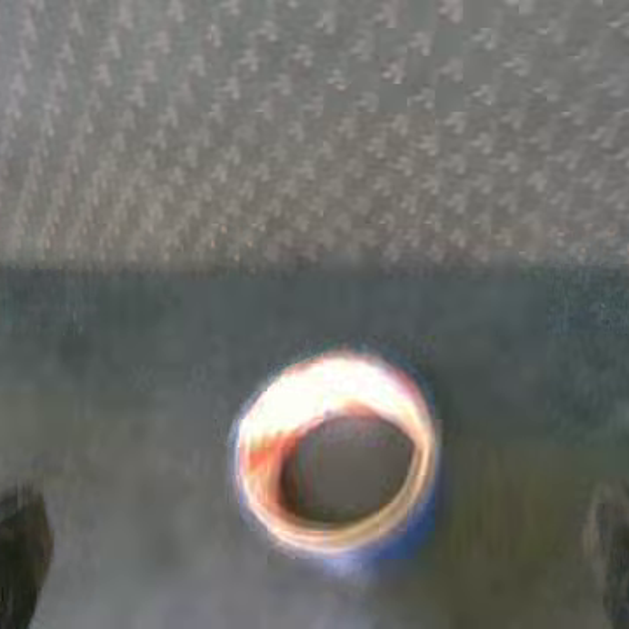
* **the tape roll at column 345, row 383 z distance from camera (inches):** 11
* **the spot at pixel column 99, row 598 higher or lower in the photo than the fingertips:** lower
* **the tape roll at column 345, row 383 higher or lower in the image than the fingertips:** higher
